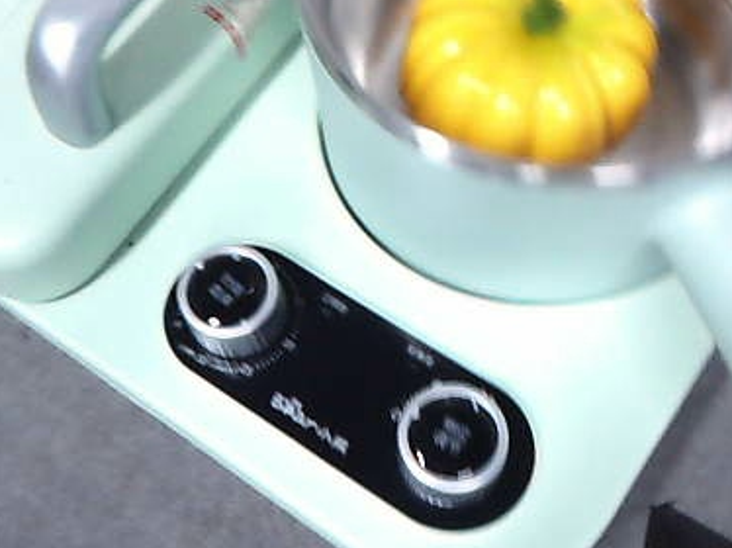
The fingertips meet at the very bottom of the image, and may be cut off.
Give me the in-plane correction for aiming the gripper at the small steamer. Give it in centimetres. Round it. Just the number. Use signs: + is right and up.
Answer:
[5, 1]
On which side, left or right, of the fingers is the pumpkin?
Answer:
right
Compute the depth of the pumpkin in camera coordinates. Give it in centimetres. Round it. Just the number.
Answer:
26
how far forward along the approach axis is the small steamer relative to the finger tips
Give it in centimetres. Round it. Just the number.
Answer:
13
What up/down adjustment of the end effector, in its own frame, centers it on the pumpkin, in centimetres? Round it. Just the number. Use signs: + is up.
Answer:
5
